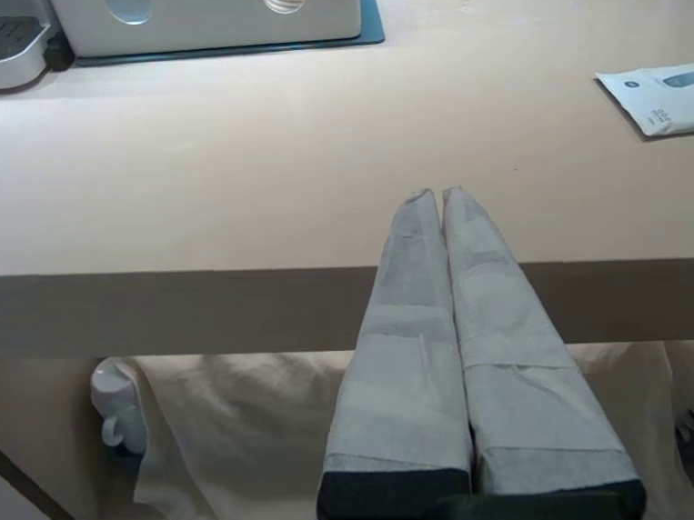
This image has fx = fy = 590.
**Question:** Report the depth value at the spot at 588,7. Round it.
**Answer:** 60 centimeters

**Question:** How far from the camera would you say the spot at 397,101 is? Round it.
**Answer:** 50 centimeters

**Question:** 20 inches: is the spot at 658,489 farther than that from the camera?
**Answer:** yes

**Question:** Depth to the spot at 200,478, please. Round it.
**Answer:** 76 centimeters

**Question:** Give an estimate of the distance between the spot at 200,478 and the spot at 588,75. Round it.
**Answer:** 64 centimeters

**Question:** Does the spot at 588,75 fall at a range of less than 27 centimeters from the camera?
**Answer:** no

